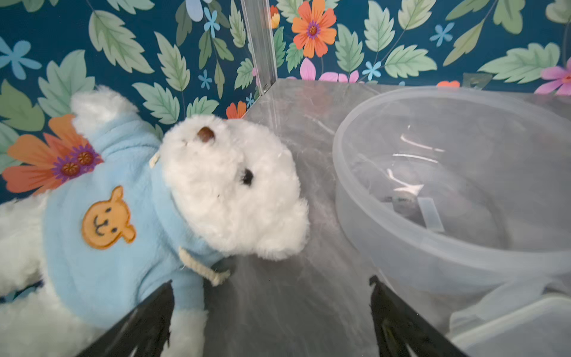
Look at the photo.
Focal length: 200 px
Query: How far is the round box at (447, 191) laterally from where the fingertips are? Tell me briefly.
Result: Close to 0.18 m right.
Query: How far ahead of the fingertips is the round box at (447, 191), measured along the gripper's pointing direction? Tell me briefly.
Result: Approximately 0.11 m.
